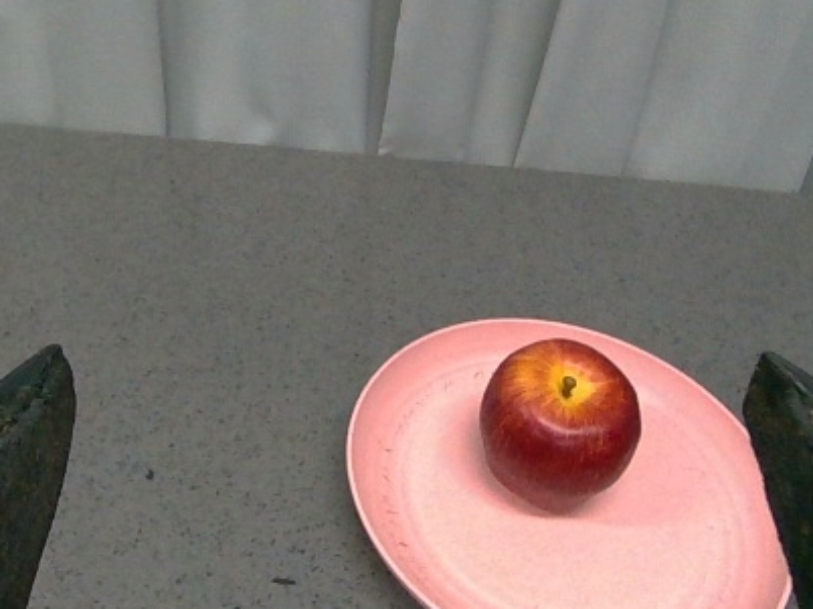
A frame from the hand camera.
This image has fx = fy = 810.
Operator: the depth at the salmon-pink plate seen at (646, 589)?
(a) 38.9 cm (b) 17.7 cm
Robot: a
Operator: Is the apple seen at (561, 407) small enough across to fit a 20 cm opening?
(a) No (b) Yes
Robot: b
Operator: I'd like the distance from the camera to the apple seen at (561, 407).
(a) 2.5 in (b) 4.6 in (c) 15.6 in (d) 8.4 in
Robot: c
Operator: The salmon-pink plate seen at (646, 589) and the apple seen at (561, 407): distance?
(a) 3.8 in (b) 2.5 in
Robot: a
